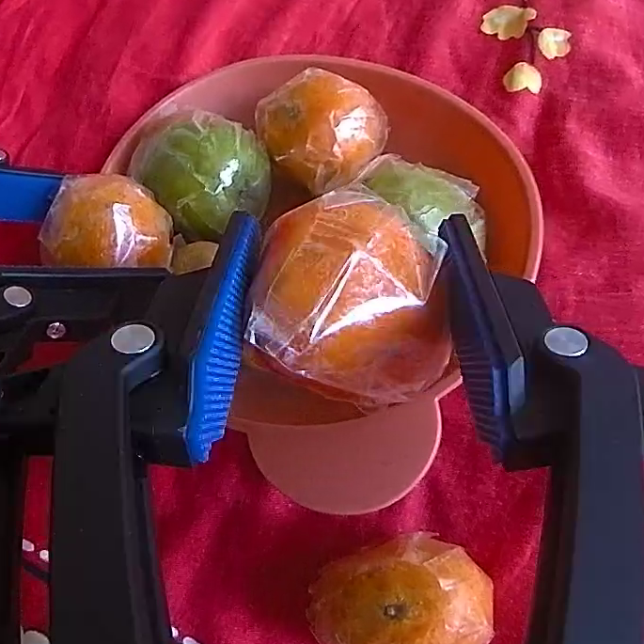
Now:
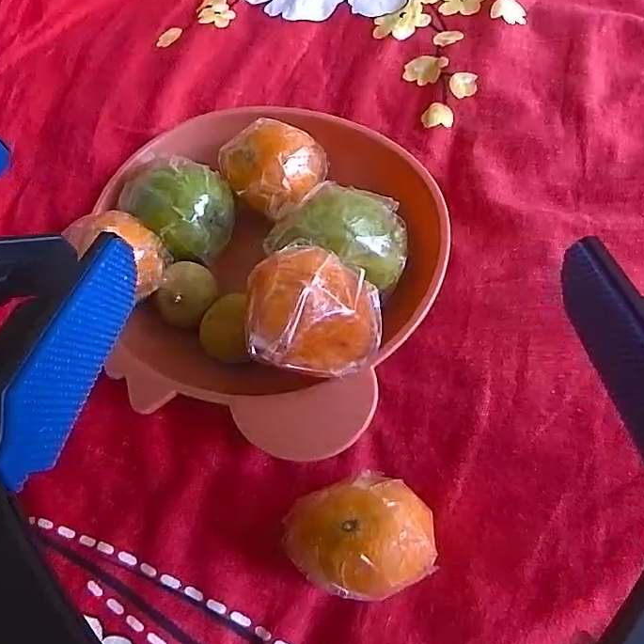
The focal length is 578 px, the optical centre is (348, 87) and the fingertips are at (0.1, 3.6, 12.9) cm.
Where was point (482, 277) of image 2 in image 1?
[576, 287]
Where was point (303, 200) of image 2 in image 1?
[358, 177]
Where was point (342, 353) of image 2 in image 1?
[392, 370]
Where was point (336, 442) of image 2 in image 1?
[382, 494]
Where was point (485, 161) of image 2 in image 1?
[580, 138]
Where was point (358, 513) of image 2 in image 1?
[406, 595]
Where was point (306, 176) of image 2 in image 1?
[362, 142]
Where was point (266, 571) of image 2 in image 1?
[281, 628]
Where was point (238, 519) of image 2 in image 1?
[252, 566]
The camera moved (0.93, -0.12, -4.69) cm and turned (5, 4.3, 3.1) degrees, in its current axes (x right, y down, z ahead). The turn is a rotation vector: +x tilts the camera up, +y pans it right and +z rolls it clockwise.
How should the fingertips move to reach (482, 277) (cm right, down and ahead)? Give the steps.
In image 1: (576, 287)
Lens distortion: too large to triangulate
Depth ≈ 19.7 cm
Right of the camera ≈ 4.9 cm
Down from the camera ≈ 6.9 cm
Offset = (right, down, depth) - fingertips = (4.9, 6.9, 19.7) - (0.1, 3.6, 12.9) = (4.8, 3.3, 6.8) cm
Is that point where the fingertips would close? no
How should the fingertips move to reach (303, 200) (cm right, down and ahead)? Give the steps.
In image 1: (358, 177)
Lens distortion: small
Corrected for the turn = (358, 177) rotated by (-5, -4.3, -3.1) degrees = (321, 230)
Parallax in y = 230 - 200 = 30 px
Pixels from centre = 230 - 87 = 143 px
Depth = (focal length · move down - pixels from centre · move ahead) / parallax = (578 · (-0.12) - 143 · (-4.69)) / 30 = (-69.36 - (-670.67)) / 30 = 601.31 / 30 = 20.0 cm
Right of the camera = (x - centre x) · depth / focal length = (303 - 348) · 20.0 / 578 = -1.6 cm
Down from the camera = (y - centre y) · depth / focal length = (200 - 87) · 20.0 / 578 = 3.9 cm
Offset = (right, down, depth) - fingertips = (-1.6, 3.9, 20.0) - (0.1, 3.6, 12.9) = (-1.7, 0.3, 7.1) cm
Is that point where the fingertips would close? no
